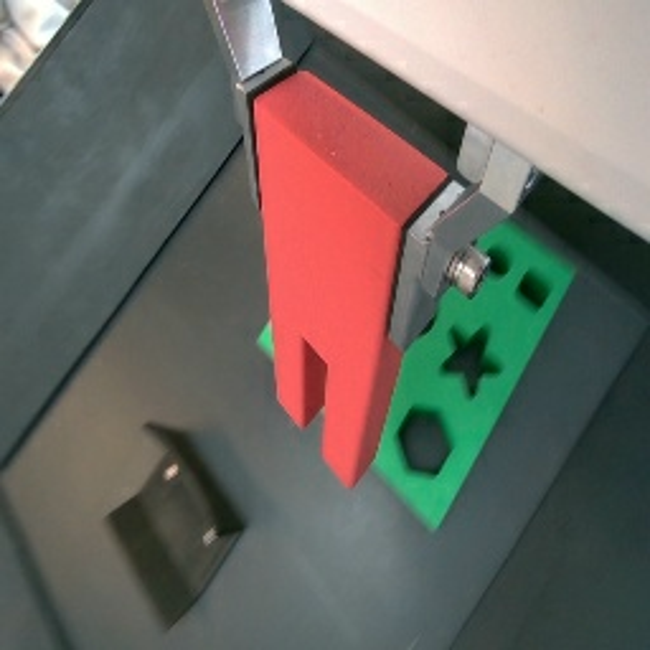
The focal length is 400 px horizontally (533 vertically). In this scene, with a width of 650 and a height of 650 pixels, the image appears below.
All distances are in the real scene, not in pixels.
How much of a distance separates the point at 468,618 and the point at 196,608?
287 millimetres

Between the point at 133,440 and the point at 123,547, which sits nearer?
the point at 123,547

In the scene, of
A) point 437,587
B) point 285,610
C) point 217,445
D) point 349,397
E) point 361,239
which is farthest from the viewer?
point 217,445

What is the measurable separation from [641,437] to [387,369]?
0.33m

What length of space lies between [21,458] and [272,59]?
0.59m

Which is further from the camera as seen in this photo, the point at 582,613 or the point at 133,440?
the point at 133,440

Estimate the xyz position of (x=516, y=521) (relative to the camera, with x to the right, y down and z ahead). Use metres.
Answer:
(0.197, 0.146, 0.389)

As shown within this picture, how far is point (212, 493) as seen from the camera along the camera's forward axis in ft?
1.40

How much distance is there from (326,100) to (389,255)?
46 millimetres

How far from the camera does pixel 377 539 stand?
0.41m

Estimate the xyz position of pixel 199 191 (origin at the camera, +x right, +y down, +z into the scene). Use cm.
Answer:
(-16.4, -13.9, 54.9)

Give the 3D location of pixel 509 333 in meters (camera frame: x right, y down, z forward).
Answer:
(0.185, 0.006, 0.382)

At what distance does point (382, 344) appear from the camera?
14.1 centimetres

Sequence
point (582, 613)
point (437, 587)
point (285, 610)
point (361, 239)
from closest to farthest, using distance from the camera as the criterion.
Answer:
point (361, 239) → point (582, 613) → point (437, 587) → point (285, 610)

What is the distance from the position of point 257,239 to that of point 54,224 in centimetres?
25.6

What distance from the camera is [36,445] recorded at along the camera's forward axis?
52.7 centimetres

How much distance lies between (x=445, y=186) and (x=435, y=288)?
0.02 metres

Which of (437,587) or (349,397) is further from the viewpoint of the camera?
(437,587)

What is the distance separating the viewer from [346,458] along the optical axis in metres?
0.21

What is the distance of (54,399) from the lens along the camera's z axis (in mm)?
536

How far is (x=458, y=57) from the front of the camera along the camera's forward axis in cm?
7.3

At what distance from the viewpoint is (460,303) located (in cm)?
39.8

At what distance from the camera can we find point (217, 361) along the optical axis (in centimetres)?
49.6
